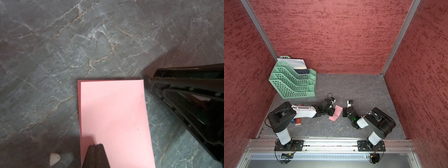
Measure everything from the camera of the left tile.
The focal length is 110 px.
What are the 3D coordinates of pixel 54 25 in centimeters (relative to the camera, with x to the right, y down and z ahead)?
(-5.5, -5.2, 10.1)

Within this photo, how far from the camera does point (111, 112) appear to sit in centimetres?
10.9

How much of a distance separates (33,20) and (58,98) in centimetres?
7.1

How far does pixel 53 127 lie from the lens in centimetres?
8.6

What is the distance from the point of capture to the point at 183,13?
18.9 cm

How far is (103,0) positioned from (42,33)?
79 millimetres

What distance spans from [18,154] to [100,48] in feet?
0.368

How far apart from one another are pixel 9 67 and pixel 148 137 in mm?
143

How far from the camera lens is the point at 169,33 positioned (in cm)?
16.8

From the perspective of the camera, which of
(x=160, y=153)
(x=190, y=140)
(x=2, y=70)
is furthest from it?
(x=190, y=140)

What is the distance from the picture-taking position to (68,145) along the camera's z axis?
89mm

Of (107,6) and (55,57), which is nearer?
(55,57)

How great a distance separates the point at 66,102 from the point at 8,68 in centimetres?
5.3

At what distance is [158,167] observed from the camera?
124 millimetres

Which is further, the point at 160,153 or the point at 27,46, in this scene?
the point at 160,153

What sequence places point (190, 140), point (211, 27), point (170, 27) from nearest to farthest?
1. point (190, 140)
2. point (170, 27)
3. point (211, 27)

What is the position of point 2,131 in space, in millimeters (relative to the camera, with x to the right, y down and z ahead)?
(-81, 33, 71)

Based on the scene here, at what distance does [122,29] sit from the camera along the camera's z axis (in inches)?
5.30

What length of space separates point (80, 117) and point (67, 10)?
0.329ft

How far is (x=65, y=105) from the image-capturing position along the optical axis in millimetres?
93

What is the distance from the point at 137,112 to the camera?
122 millimetres

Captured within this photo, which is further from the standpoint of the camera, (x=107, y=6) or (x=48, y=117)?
(x=107, y=6)

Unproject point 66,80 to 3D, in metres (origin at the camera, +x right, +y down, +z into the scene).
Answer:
(-0.042, -0.003, 0.097)
